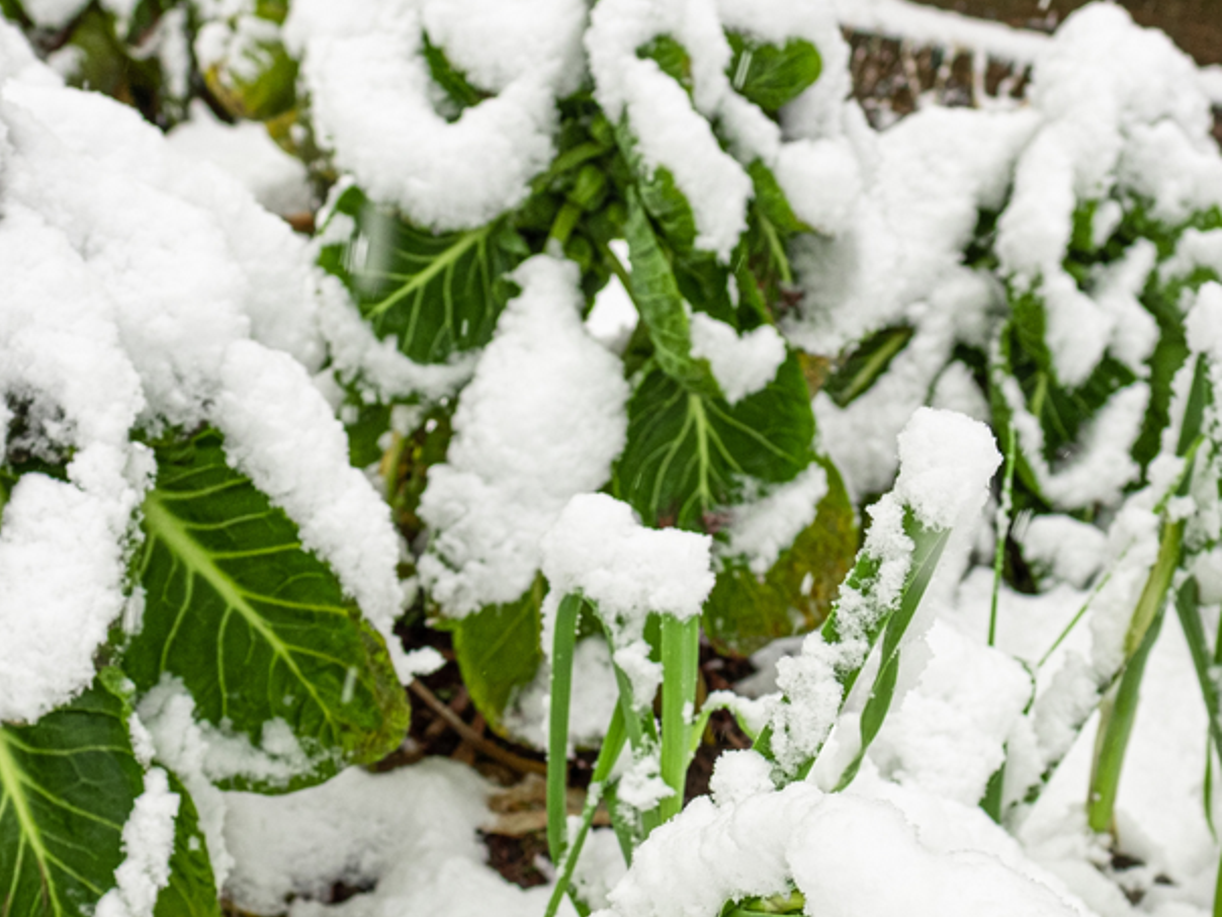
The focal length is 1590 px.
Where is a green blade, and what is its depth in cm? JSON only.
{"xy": [255, 622], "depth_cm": 82.9}
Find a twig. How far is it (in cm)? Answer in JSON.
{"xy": [472, 733], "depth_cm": 112.8}
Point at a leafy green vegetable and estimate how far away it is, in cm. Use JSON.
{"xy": [19, 871], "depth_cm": 78.0}
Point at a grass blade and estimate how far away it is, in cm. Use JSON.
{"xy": [587, 812], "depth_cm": 65.2}
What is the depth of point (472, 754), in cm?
113.2
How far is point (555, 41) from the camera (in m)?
0.958
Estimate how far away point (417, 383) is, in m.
1.010
